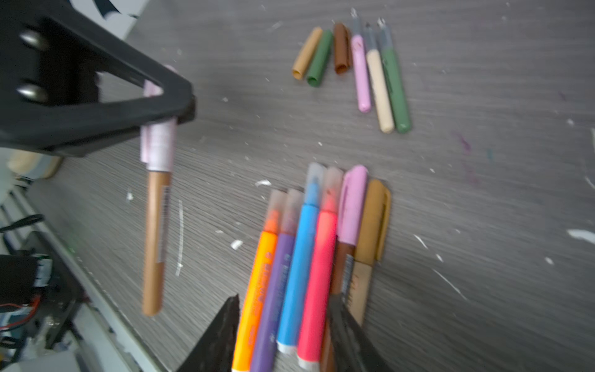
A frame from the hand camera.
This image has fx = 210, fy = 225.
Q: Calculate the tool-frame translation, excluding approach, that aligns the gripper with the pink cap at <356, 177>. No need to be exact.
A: Shift 6cm right and 2cm up.
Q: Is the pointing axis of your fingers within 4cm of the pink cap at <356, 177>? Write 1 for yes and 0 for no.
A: 0
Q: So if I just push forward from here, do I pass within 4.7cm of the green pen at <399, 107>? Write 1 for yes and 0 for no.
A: 0
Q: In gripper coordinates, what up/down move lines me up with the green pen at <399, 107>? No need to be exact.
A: The gripper should go 7cm up.
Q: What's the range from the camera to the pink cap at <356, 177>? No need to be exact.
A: 16cm from the camera.
